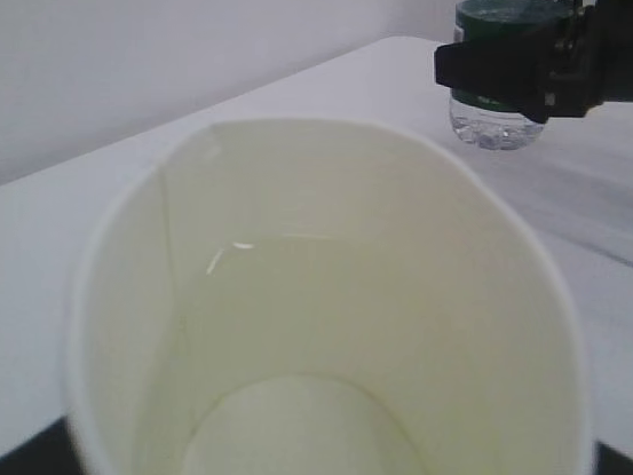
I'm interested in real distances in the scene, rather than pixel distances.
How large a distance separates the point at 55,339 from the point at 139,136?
0.22 m

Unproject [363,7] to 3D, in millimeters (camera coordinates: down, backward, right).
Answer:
(-248, -606, 50)

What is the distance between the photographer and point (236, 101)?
495mm

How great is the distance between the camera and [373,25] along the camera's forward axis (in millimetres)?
632

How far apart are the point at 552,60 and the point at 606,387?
149 millimetres

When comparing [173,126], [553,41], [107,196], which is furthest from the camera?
[173,126]

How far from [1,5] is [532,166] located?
0.36 m

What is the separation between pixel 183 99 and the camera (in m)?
0.48

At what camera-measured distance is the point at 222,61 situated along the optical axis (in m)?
0.49

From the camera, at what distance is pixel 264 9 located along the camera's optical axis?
1.649 feet

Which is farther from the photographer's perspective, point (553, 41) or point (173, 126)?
point (173, 126)

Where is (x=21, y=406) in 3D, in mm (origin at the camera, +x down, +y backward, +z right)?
(70, -232, -122)

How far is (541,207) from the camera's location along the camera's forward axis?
13.41 inches

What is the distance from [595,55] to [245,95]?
12.29 inches

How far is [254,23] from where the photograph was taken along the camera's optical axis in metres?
0.50

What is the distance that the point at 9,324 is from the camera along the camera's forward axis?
27.1cm

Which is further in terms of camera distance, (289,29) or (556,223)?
(289,29)

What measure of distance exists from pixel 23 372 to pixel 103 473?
0.679 feet

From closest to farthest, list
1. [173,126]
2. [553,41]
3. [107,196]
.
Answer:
[553,41]
[107,196]
[173,126]

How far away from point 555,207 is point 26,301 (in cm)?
29.8

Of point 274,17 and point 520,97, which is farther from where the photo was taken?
point 274,17

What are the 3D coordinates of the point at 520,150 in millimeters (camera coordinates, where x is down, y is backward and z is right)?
(-62, -405, 144)

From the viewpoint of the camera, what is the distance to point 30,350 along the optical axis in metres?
0.26
